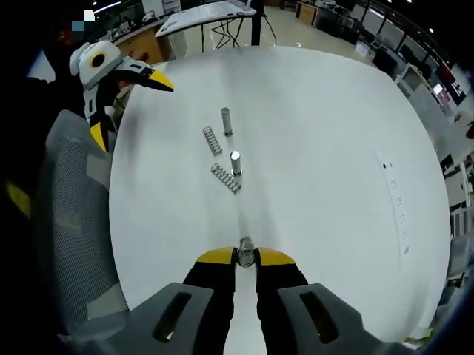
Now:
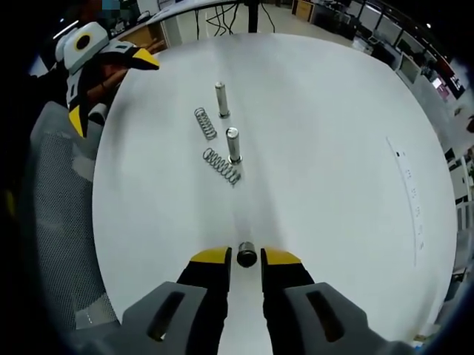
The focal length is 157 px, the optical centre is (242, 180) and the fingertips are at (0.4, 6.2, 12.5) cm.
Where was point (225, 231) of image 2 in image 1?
[229, 233]
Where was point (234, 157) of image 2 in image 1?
[236, 171]
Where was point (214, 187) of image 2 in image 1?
[219, 195]
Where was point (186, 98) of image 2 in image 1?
[194, 114]
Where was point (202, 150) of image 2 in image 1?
[210, 165]
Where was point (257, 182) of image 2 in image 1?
[256, 191]
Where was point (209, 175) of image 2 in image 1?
[215, 185]
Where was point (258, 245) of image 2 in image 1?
[256, 246]
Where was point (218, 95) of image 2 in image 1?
[223, 118]
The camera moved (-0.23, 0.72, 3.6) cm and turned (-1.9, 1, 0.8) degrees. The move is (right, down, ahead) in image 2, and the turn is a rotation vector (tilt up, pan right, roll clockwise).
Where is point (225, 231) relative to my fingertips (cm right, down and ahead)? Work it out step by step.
Same point in image 1: (229, 233)
Lens distortion: small
Without the rotation = (229, 233) rotated by (1.9, -1, -0.8) degrees = (227, 228)
Shift in y = 228 - 231 = -3 px, too small to triangulate
Depth ≈ 16.7 cm
Right of the camera ≈ -1.9 cm
Down from the camera ≈ 5.7 cm
From the fingertips = (right, down, depth) - fingertips = (-1.9, 5.7, 16.7) - (0.4, 6.2, 12.5) = (-2.3, -0.5, 4.2) cm
Between the fingers? no
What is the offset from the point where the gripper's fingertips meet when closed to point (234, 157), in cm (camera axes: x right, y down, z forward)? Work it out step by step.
Same point in image 1: (236, 171)
Lens distortion: too large to triangulate
Depth ≈ 17.9 cm
Right of the camera = (x - centre x) * depth / focal length = (234 - 242) * 17.9 / 157 = -0.9 cm
Down from the camera = (y - centre y) * depth / focal length = (157 - 180) * 17.9 / 157 = -2.6 cm
From the fingertips = (right, down, depth) - fingertips = (-0.9, -2.6, 17.9) - (0.4, 6.2, 12.5) = (-1.3, -8.8, 5.4) cm
Between the fingers? no
